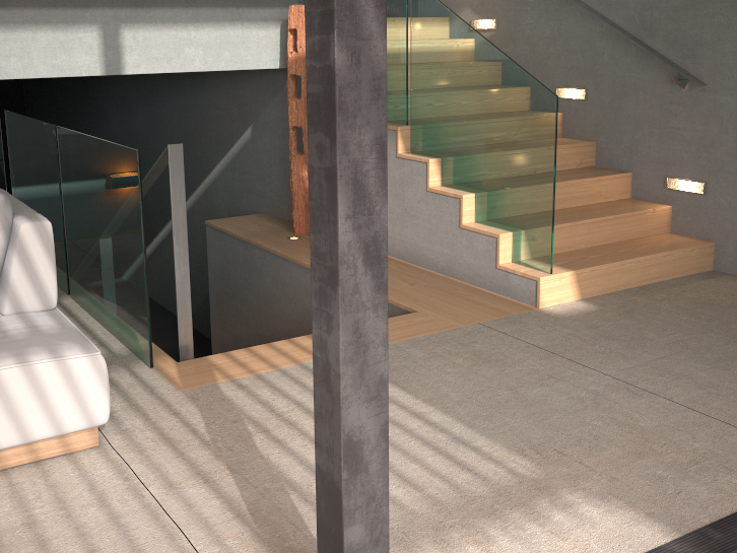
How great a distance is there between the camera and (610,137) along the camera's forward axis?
6.04 meters

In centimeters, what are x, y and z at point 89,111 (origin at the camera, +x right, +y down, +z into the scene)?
(-358, -212, 1128)

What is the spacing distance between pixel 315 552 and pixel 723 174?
3831 mm

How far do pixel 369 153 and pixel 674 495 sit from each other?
1.73m

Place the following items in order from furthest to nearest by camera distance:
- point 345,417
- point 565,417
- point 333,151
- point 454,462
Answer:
point 565,417 > point 454,462 > point 345,417 > point 333,151

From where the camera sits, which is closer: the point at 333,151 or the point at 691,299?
the point at 333,151

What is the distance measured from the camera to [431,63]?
212 inches

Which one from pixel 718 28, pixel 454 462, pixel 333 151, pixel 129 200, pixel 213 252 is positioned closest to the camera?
pixel 333 151

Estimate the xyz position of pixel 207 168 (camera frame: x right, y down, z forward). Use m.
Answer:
(-1.51, -1.01, 8.30)

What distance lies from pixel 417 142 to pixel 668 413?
8.67 ft

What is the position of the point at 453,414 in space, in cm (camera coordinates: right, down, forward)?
(33, 53, 352)

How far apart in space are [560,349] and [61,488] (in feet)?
7.55

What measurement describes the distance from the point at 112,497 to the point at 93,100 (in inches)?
357

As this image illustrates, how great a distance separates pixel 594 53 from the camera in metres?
6.03

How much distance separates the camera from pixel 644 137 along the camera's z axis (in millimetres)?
5811

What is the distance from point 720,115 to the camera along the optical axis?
17.5 ft

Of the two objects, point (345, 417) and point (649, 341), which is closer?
point (345, 417)

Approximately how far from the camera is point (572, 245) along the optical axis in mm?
5299

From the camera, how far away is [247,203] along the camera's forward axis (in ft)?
25.2

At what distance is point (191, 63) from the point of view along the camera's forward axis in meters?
6.09

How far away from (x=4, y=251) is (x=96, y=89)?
7.96 meters

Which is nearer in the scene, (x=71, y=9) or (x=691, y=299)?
(x=691, y=299)

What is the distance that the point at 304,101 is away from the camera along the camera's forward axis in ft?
20.6
